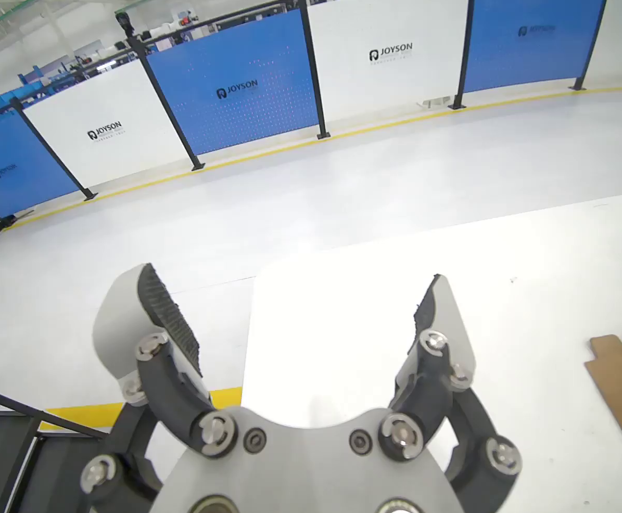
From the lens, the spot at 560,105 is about 218.5cm away.
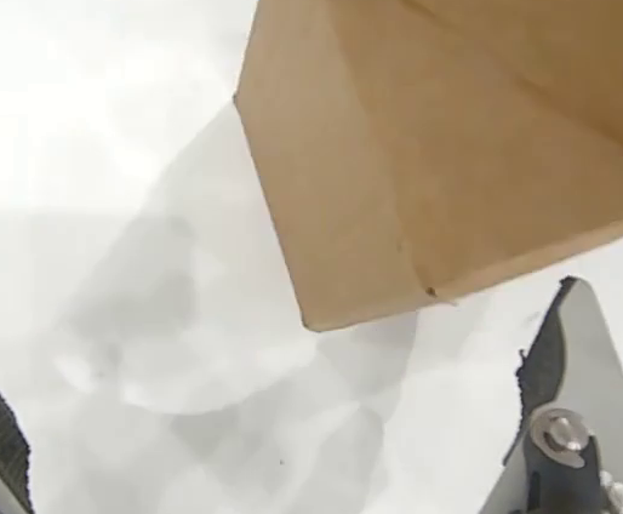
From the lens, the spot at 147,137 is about 17.8cm away.
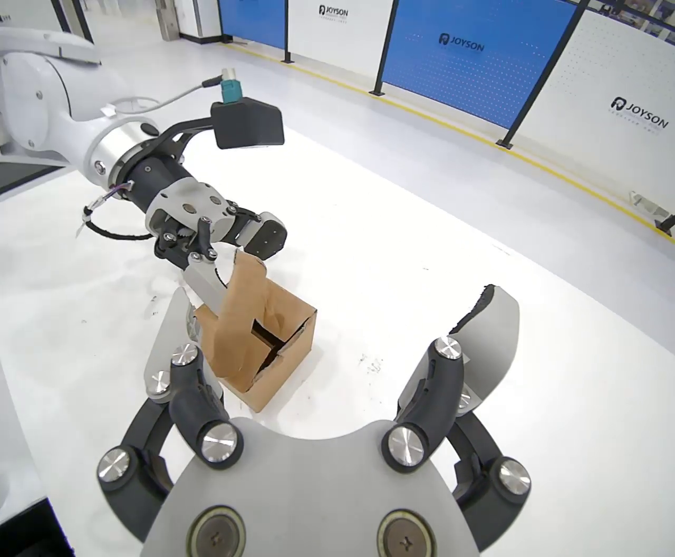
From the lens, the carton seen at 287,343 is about 21.0cm away.
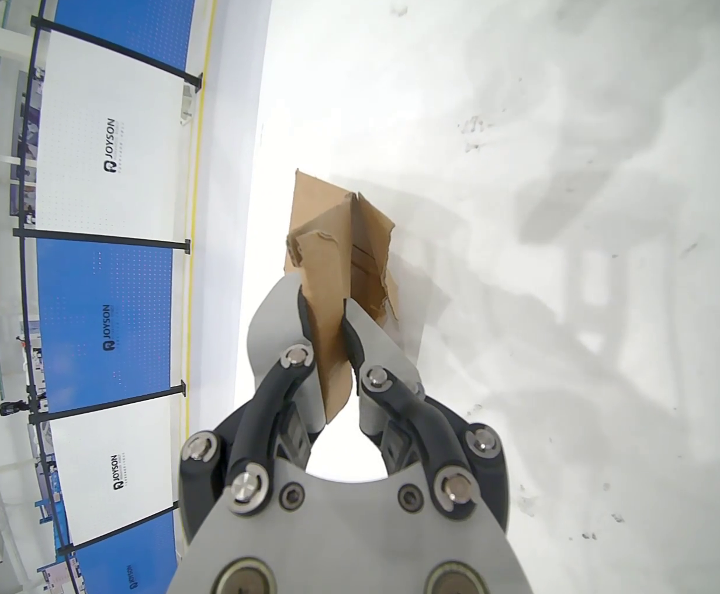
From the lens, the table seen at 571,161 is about 15.8cm away.
